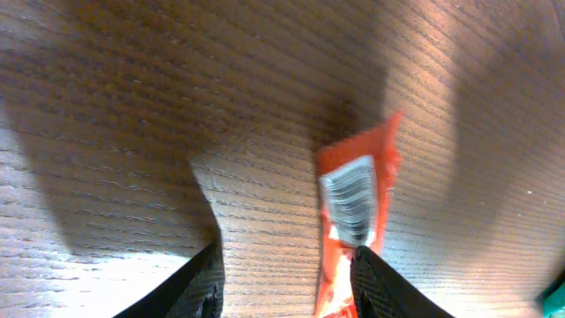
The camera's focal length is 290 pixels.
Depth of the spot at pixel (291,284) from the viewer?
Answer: 12.2 centimeters
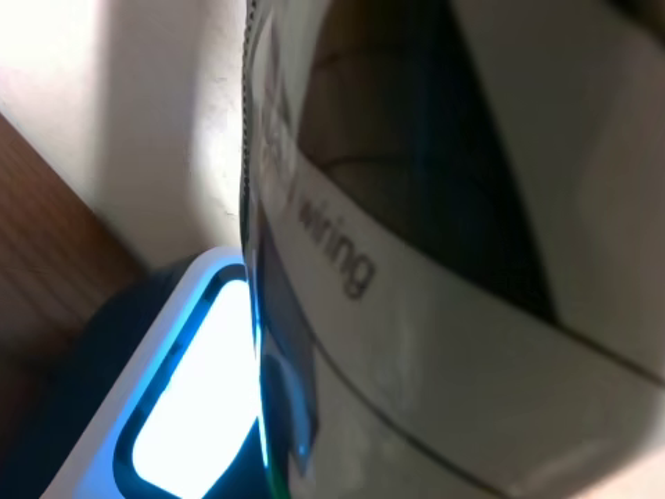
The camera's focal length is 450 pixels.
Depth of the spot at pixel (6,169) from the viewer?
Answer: 19.2 centimeters
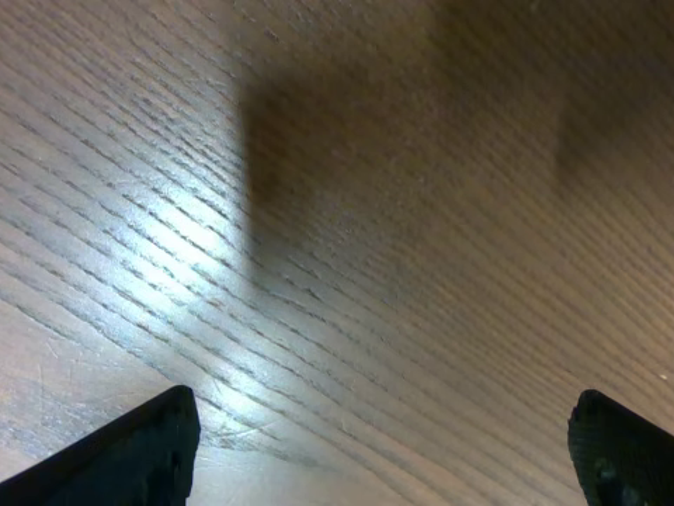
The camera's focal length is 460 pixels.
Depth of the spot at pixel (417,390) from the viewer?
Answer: 15.7 centimeters
